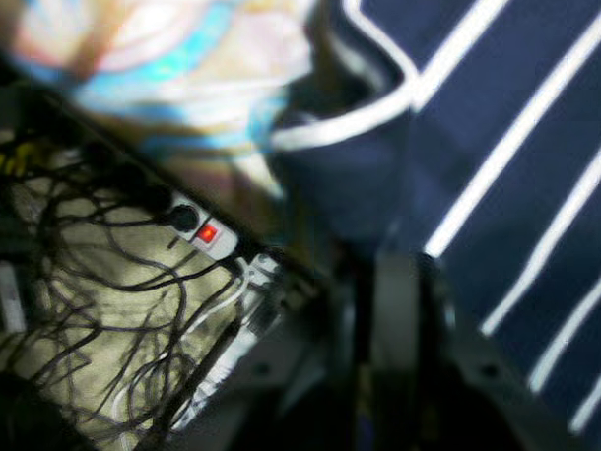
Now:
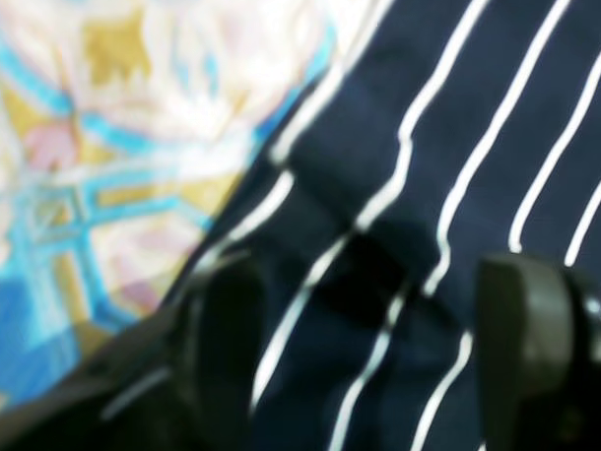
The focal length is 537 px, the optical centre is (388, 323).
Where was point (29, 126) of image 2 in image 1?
out of view
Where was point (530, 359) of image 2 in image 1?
moved
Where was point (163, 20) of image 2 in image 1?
out of view
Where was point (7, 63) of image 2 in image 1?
out of view
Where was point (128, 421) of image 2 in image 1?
on the gripper
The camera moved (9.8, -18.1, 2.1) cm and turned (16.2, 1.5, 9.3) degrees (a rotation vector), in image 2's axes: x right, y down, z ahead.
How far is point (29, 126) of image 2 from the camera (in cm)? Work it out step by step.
Same point in image 1: out of view, so can't triangulate
Depth ~ 12.3 cm
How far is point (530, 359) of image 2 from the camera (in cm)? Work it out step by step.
Same point in image 1: it moved, so can't triangulate
Depth ~ 8.3 cm
